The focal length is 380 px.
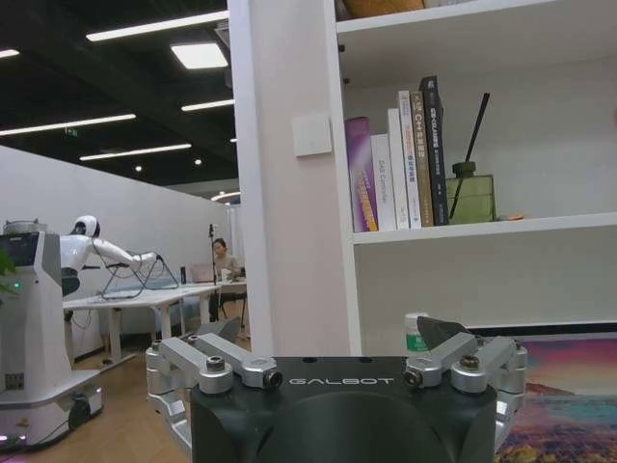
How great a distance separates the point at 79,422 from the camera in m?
2.378

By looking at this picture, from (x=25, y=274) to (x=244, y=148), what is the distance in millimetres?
2046

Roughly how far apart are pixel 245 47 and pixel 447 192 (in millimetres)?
579

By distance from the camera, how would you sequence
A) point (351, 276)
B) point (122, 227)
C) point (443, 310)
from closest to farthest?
point (351, 276), point (443, 310), point (122, 227)

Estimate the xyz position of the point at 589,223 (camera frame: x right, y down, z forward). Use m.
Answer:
(0.415, -0.019, 0.563)

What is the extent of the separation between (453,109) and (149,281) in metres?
3.522

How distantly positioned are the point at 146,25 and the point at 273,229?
172.78 inches

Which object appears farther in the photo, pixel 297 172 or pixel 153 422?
pixel 153 422

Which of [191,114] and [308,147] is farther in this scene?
[191,114]

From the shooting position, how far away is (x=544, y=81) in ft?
2.610

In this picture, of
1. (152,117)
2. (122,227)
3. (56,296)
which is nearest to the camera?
(56,296)

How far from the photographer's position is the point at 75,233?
2777 mm

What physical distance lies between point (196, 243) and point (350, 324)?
583.8 cm

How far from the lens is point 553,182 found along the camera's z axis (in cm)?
79.1

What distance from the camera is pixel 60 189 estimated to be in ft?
12.982

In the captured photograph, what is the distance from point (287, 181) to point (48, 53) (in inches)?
196.02

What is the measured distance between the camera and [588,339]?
1.472ft

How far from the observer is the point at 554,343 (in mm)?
455

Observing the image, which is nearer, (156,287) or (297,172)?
(297,172)

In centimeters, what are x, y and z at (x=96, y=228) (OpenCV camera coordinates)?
(-161.6, -5.9, 288.6)

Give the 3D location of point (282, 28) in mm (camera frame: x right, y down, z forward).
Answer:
(-63, -487, 892)

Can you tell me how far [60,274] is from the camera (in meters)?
2.399

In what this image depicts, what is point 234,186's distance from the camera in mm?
6672
